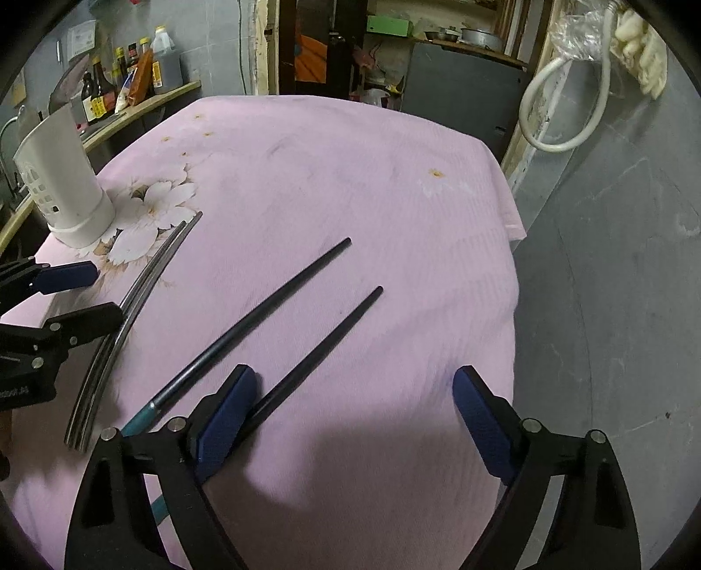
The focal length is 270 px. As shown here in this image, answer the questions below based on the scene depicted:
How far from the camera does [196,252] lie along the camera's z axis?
152 millimetres

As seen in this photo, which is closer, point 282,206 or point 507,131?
point 282,206

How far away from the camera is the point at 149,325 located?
0.400ft

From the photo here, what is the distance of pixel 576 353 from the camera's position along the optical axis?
349 millimetres

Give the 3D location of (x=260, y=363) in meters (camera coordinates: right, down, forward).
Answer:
(-0.043, 0.031, 0.119)

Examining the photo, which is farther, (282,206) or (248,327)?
(282,206)

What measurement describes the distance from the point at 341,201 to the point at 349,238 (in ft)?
0.13

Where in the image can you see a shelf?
(141, 109)

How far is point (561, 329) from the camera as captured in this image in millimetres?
416

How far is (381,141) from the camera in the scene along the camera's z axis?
249 mm

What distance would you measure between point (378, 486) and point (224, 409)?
6.9 cm

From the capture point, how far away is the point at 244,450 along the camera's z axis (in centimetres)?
9.5

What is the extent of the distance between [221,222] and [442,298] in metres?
0.15

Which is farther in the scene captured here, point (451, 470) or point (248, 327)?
point (248, 327)

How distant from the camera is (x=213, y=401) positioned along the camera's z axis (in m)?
0.08

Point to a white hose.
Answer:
(604, 87)

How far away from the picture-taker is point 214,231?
163mm

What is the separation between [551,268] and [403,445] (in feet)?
1.99

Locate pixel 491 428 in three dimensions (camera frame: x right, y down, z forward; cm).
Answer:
(4.7, 4.5, 7.5)
